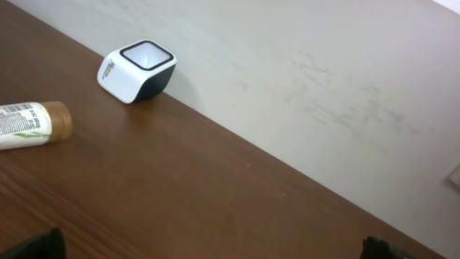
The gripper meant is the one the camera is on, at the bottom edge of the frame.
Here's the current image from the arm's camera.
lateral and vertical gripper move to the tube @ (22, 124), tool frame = 19 centimetres to the left, 4 centimetres down.
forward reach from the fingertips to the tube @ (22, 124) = 21 centimetres.
